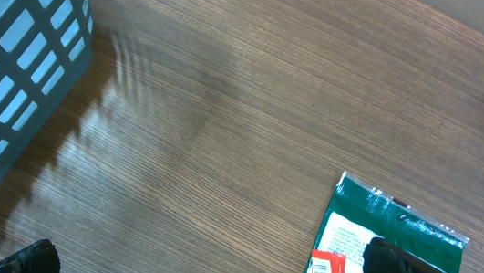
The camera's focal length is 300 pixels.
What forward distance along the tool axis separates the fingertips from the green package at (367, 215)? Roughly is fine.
0.17m forward.

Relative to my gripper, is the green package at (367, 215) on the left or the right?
Going by the photo, right.

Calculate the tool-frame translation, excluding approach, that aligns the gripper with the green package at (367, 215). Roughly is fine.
Move the gripper 0.15m right and 0.11m down.

